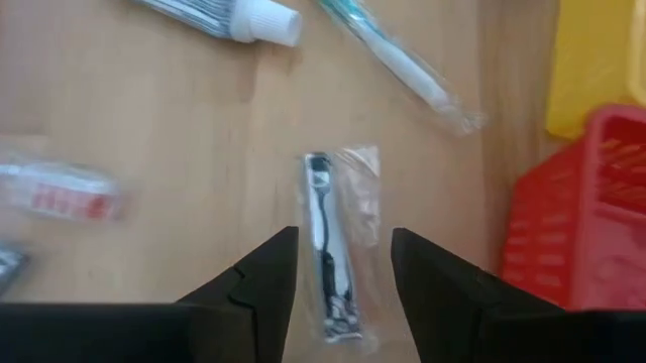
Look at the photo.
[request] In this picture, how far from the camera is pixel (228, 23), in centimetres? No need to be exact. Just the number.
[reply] 14
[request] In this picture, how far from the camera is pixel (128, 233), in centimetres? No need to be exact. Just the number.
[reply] 14
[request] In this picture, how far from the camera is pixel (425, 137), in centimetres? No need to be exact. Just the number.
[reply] 15
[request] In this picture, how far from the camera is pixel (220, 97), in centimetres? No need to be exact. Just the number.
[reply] 15
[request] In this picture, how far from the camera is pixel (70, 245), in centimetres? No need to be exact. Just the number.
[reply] 14
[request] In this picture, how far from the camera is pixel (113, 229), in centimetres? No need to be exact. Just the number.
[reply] 14
